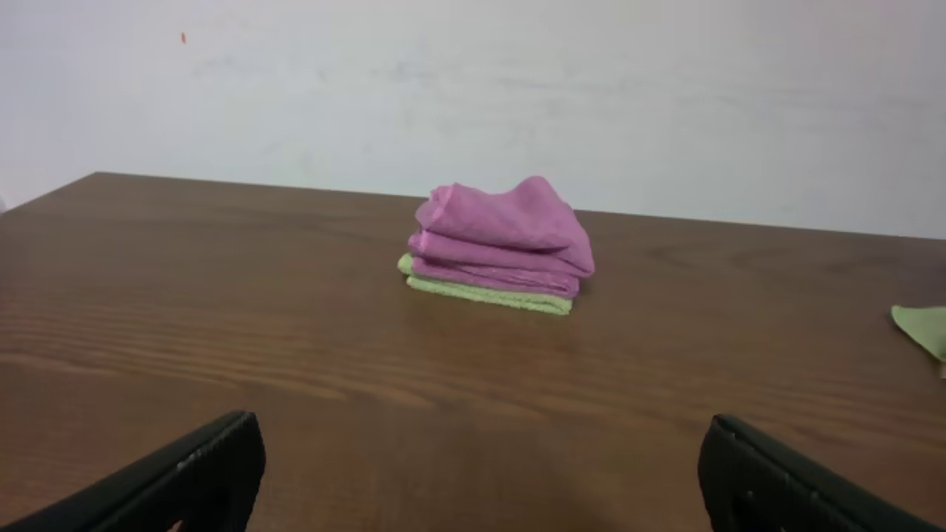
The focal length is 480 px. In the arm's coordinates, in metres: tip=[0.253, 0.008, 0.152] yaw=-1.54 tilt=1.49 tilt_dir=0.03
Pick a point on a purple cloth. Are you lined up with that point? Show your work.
Purple cloth: at (497, 241)
Where the gripper would land, going straight down: below the picture
Error right in the picture ≈ 0.023 m
Error up in the picture ≈ 0.295 m
Picture right, in the arm's axes = (cos(yaw), sin(yaw)) = (cos(-1.54), sin(-1.54)) = (0.031, -1.000)
Picture up, in the arm's axes = (-sin(yaw), cos(yaw)) = (1.000, 0.031)
Move = error right × picture right + error up × picture up = 0.023 × (0.031, -1.000) + 0.295 × (1.000, 0.031) = (0.296, -0.014) m
Target = tip + move = (0.253, 0.008) + (0.296, -0.014) = (0.549, -0.006) m
Length of the move = √(0.296² + (-0.014)²) = 0.296 m
Lined up (within 0.02 m)? 0.296 ≥ 0.02, so no
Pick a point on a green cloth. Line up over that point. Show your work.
Green cloth: at (534, 302)
Where the gripper would land, going straight down: below the picture
Error right in the picture ≈ 0.060 m
Error up in the picture ≈ 0.278 m
Picture right, in the arm's axes = (cos(yaw), sin(yaw)) = (cos(-1.54), sin(-1.54)) = (0.031, -1.000)
Picture up, in the arm's axes = (-sin(yaw), cos(yaw)) = (1.000, 0.031)
Move = error right × picture right + error up × picture up = 0.060 × (0.031, -1.000) + 0.278 × (1.000, 0.031) = (0.280, -0.051) m
Target = tip + move = (0.253, 0.008) + (0.280, -0.051) = (0.533, -0.043) m
Length of the move = √(0.280² + (-0.051)²) = 0.285 m
Lined up before the move (within 0.02 m)? 0.285 ≥ 0.02, so no
